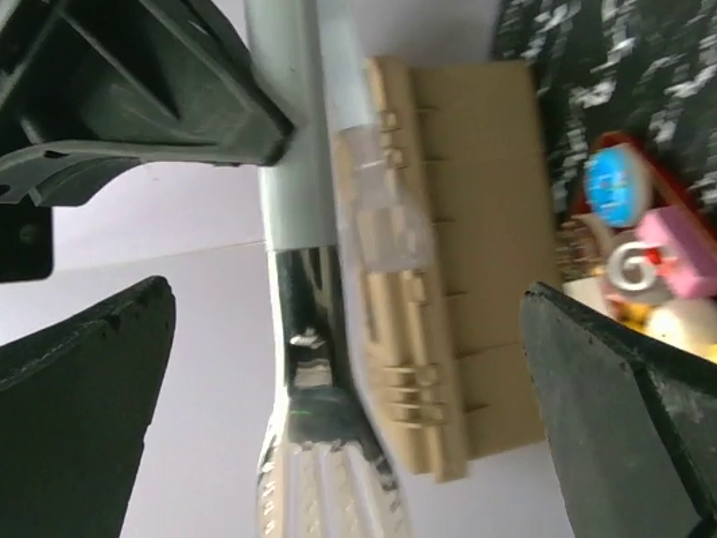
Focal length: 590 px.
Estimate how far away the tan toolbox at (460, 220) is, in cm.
60.6
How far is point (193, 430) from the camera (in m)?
0.811
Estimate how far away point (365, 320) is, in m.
0.699
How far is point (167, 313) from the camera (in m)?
0.146
